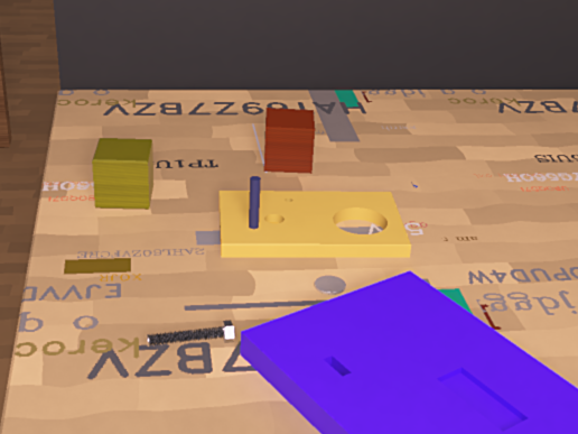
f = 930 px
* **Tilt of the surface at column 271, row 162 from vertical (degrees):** 0
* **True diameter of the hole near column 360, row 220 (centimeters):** 4
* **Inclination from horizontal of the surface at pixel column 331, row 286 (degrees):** 1
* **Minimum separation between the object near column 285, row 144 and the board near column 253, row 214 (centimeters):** 5
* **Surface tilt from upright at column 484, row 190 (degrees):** 90
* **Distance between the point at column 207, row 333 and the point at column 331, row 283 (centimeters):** 11
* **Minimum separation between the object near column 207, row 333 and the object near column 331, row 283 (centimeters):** 8
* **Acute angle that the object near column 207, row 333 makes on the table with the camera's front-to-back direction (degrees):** 74
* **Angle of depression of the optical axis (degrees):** 29
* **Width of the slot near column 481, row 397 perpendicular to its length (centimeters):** 2
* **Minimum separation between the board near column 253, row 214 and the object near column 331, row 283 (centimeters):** 3
